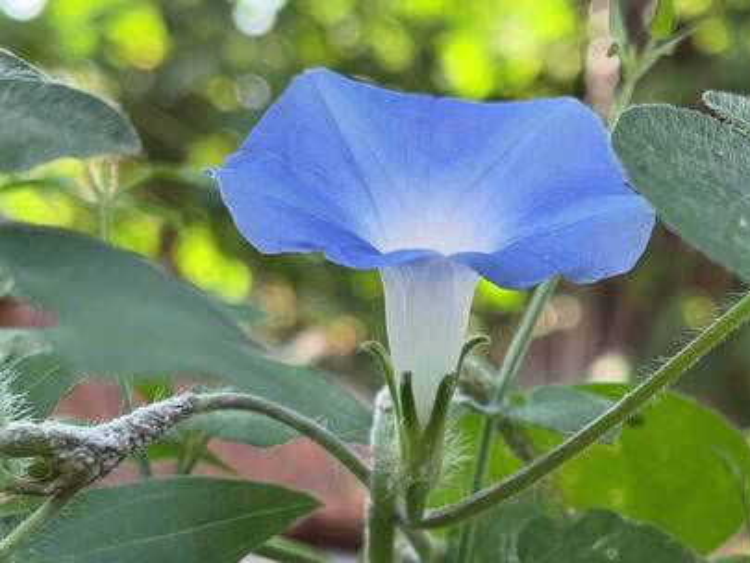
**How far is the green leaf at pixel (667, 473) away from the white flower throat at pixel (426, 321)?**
Estimated: 8.4 centimeters.

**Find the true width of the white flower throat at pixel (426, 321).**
My estimate is 0.9 centimeters.

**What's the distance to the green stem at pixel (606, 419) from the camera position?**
20.4 centimeters, roughly.

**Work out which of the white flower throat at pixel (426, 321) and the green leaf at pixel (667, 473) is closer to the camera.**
That's the white flower throat.

